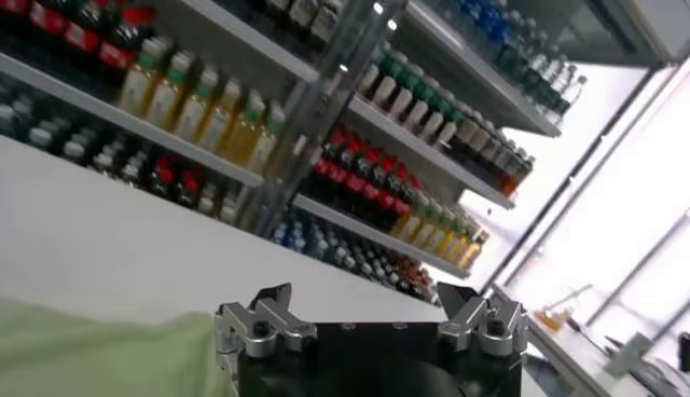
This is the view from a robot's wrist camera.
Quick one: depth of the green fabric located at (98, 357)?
approx. 27.6 cm

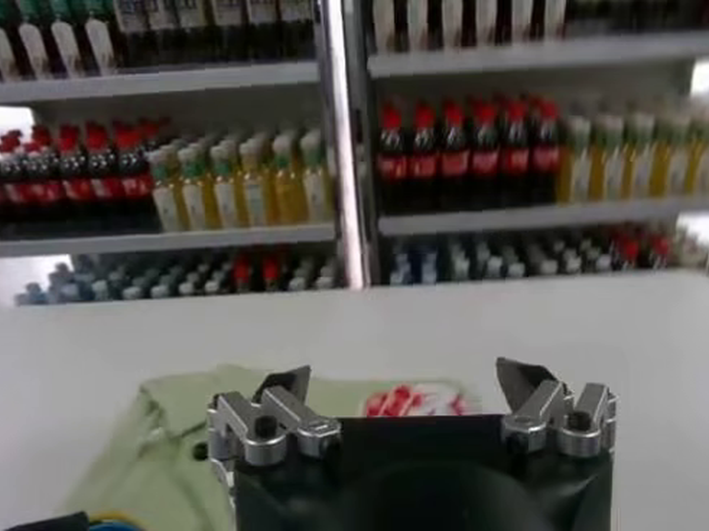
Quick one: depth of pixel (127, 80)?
approx. 106.9 cm

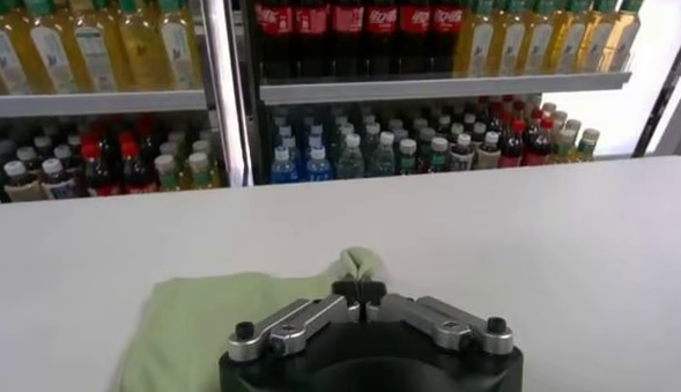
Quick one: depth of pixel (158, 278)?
approx. 22.9 cm

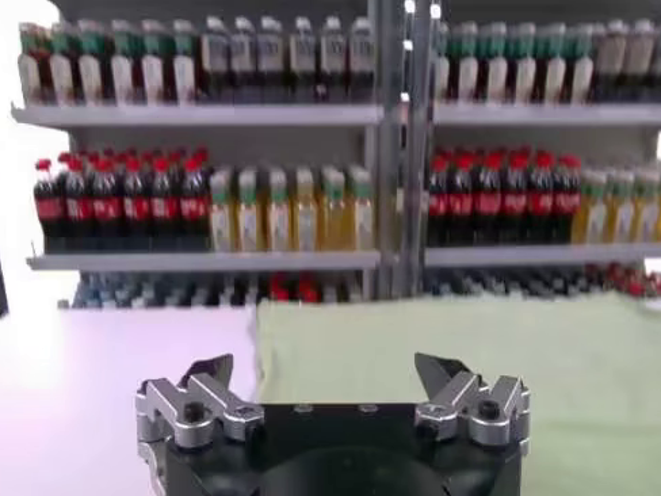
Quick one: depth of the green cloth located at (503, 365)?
approx. 48.6 cm

